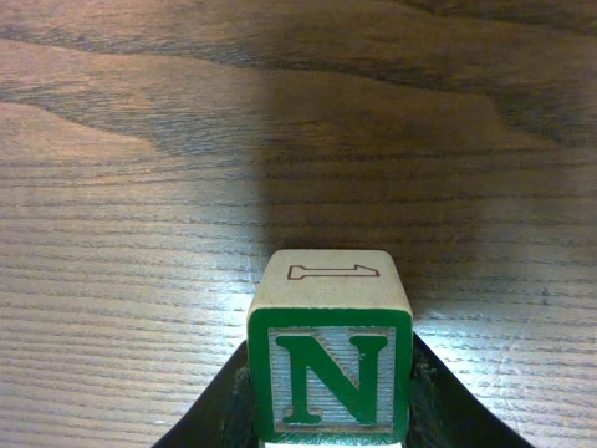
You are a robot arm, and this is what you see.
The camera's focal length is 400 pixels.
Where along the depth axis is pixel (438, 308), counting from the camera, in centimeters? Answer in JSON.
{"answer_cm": 10.0}
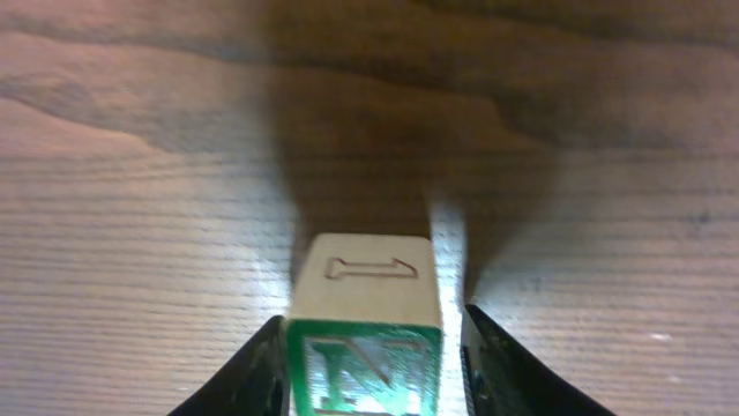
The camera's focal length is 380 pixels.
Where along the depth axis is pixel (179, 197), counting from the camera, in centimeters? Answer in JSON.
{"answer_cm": 9.4}
